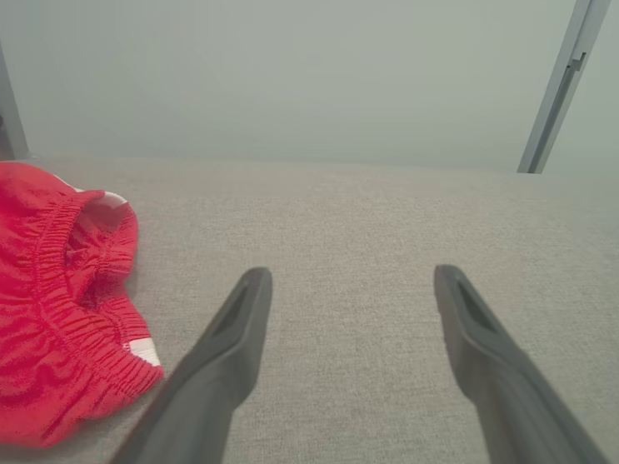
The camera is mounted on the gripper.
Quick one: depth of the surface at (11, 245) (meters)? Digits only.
0.253
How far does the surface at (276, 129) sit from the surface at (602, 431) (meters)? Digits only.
0.656
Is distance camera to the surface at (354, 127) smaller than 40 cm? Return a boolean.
False
